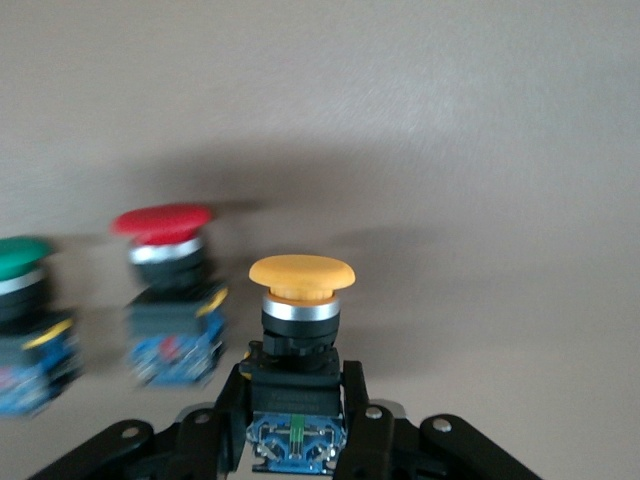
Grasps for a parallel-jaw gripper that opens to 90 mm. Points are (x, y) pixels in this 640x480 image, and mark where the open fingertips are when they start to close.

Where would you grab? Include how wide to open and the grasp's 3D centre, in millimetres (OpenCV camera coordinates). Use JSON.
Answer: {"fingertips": [[124, 291], [244, 287]], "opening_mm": 59, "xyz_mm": [-67, 23, 187]}

